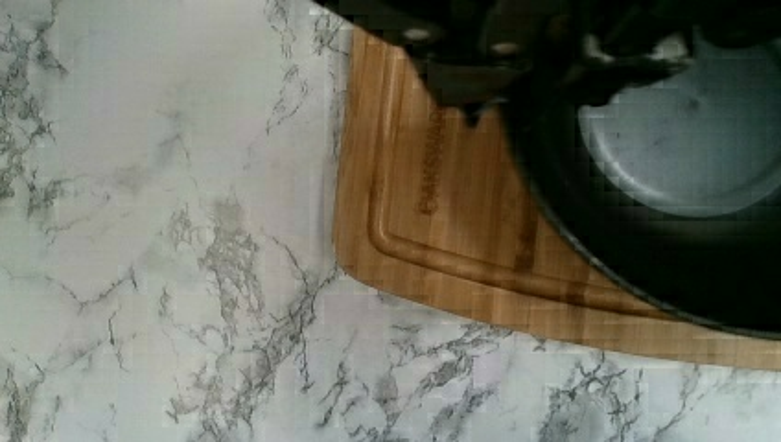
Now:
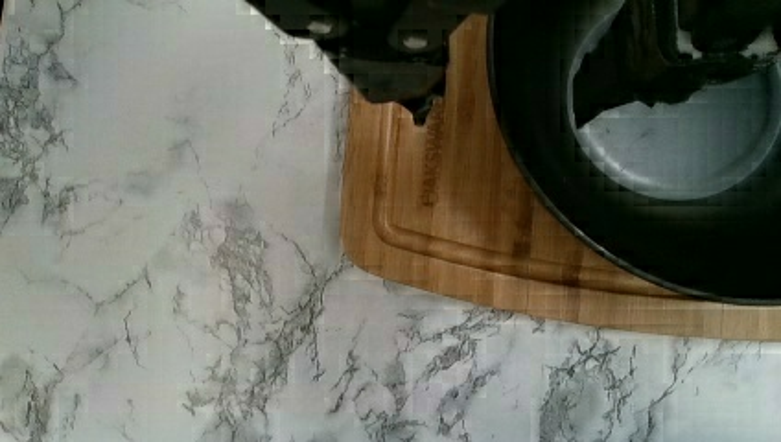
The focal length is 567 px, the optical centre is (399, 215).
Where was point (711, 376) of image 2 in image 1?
[722, 405]
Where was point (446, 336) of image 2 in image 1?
[442, 350]
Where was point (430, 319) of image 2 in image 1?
[425, 332]
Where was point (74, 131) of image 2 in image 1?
[62, 123]
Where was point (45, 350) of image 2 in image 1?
[27, 349]
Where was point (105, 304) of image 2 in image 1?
[90, 304]
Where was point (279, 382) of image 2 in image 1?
[265, 392]
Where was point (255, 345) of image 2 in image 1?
[242, 352]
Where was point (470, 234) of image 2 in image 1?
[470, 246]
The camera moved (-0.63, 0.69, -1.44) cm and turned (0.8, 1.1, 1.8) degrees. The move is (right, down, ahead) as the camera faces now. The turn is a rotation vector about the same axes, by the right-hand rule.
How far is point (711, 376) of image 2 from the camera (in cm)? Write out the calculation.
Match in image 1: (722, 405)
Lens distortion: small
Without the rotation = (722, 405) rotated by (-0.8, -1.1, -1.8) degrees = (715, 402)
Shift in y = 402 − 376 = 26 px
Pixels from centre = 402 − 215 = 187 px
Depth = (focal length × move down − pixels from centre × move ahead) ÷ shift = (567 × 0.69 − 187 × (-1.44)) ÷ 26 = (391.23 − (-269.28)) ÷ 26 = 660.51 ÷ 26 = 25.4 cm
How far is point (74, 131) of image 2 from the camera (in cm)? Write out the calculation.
Match in image 1: (62, 123)
Lens distortion: small
Without the rotation = (62, 123) rotated by (-0.8, -1.1, -1.8) degrees = (45, 141)
Shift in x = 45 − 74 = -29 px
Pixels from centre = 45 − 399 = -354 px
Depth = (focal length × move right − pixels from centre × move ahead) ÷ shift = (567 × (-0.63) − (-354) × (-1.44)) ÷ (-29) = (-357.21 − 509.76) ÷ (-29) = -866.97 ÷ (-29) = 29.9 cm
